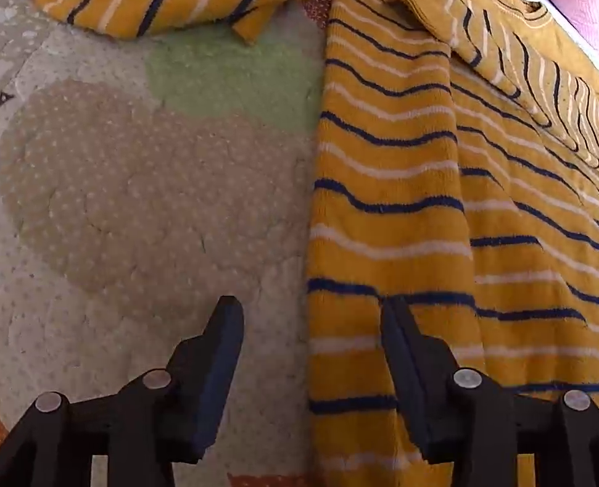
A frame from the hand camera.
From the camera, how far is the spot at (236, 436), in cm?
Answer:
I'd say 12.0 centimeters.
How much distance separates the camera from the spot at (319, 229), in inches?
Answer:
Somewhere near 5.8 inches.
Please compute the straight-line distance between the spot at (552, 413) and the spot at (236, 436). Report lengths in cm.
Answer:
That's roughly 9.9 centimeters.
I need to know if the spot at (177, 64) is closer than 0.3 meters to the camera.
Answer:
Yes.
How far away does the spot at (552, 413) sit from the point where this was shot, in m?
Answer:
Roughly 0.065 meters from the viewpoint.
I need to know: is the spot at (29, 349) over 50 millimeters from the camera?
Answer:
Yes.
